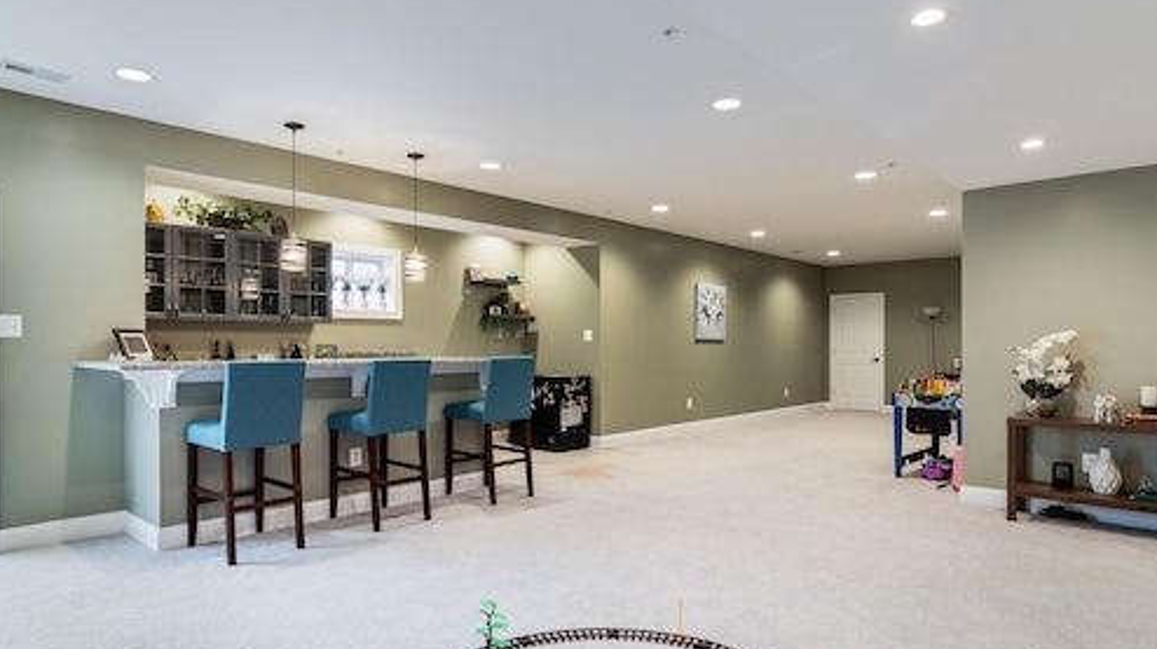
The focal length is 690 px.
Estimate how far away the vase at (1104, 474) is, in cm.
432.8
